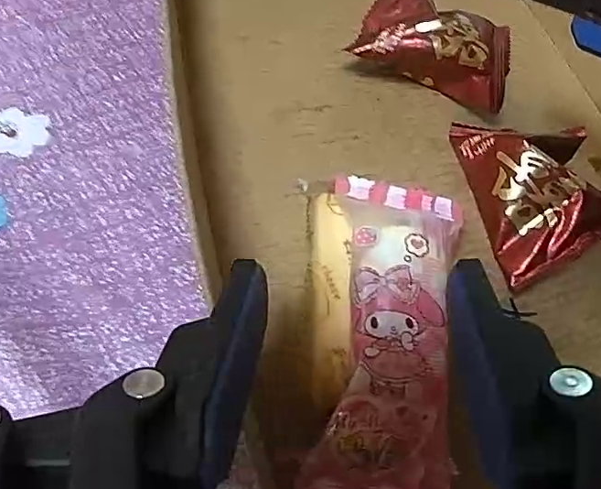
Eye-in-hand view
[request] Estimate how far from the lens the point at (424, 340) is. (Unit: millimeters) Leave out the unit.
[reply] 137
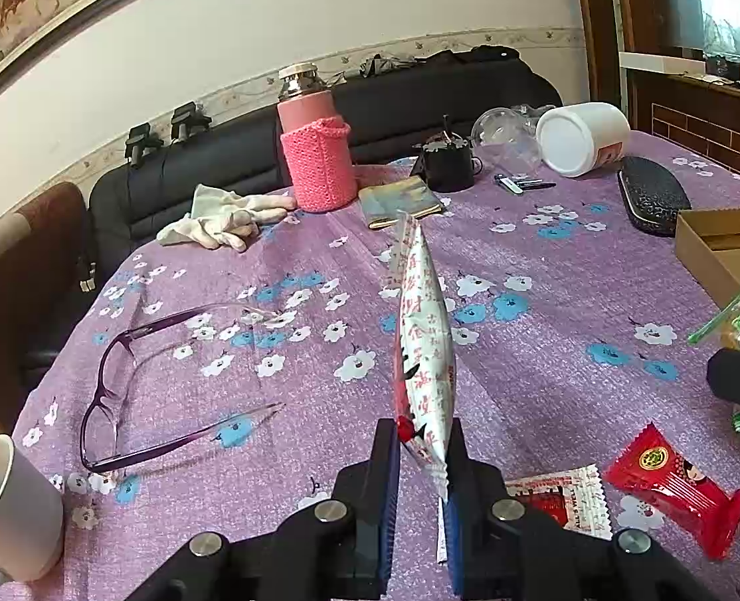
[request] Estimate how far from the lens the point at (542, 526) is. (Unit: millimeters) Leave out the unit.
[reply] 66
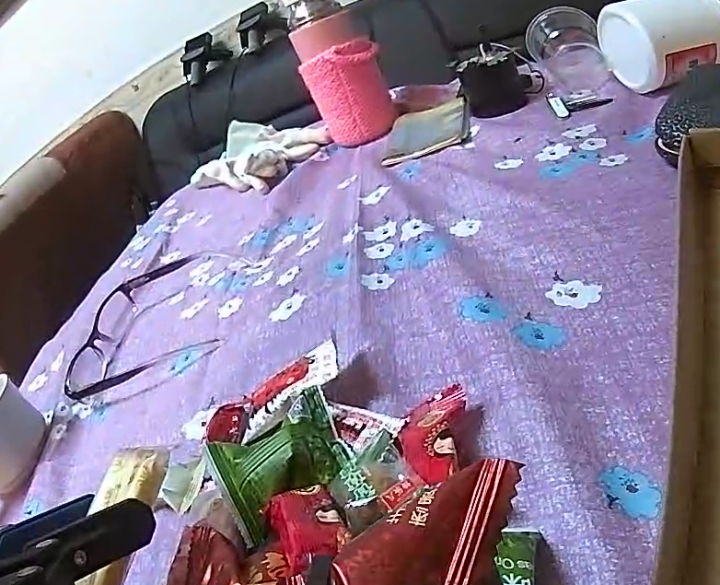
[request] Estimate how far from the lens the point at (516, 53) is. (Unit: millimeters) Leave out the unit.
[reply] 518
